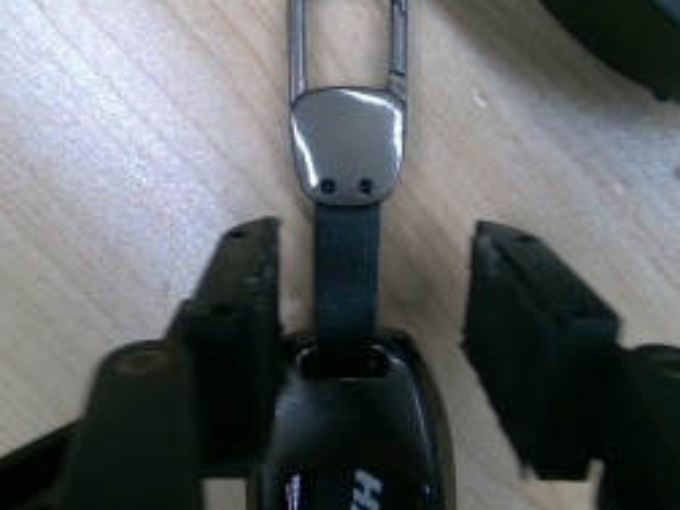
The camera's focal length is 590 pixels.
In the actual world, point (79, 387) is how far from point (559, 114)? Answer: 11.3 cm
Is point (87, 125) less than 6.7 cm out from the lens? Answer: No
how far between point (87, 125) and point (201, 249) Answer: 3.3 cm
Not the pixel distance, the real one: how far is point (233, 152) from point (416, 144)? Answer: 3.6 cm
